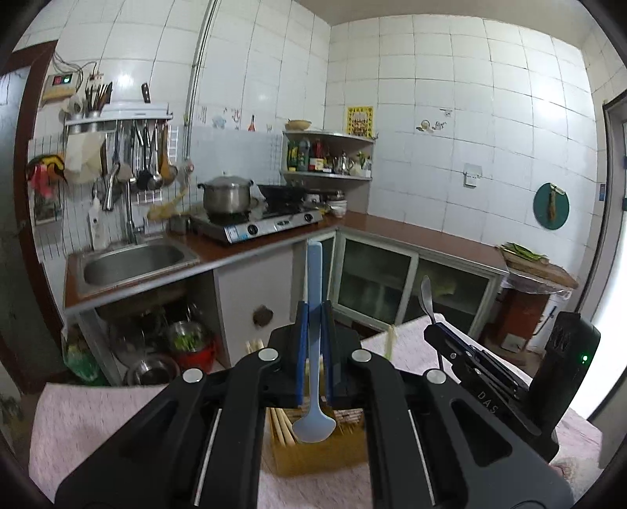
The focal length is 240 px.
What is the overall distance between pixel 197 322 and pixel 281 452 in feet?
3.592

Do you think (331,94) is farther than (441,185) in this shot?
Yes

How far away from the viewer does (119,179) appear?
726 millimetres

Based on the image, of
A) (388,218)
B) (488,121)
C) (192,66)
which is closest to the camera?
(192,66)

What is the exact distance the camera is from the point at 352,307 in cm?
168.6

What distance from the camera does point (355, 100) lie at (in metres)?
1.834

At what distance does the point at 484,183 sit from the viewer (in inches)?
55.44

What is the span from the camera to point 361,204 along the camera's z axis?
6.764ft

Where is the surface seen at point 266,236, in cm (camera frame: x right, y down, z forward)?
(-23.0, -6.7, 117.6)

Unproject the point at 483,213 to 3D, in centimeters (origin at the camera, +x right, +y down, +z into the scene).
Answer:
(126.0, -26.8, 146.7)

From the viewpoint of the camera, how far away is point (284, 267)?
1344mm

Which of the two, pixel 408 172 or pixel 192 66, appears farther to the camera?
pixel 408 172

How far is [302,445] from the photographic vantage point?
0.188m

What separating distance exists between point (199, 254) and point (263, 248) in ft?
0.940

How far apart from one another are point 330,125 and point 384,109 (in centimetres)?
54.3

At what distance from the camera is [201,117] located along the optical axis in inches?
45.56

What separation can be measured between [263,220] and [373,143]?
1265 millimetres
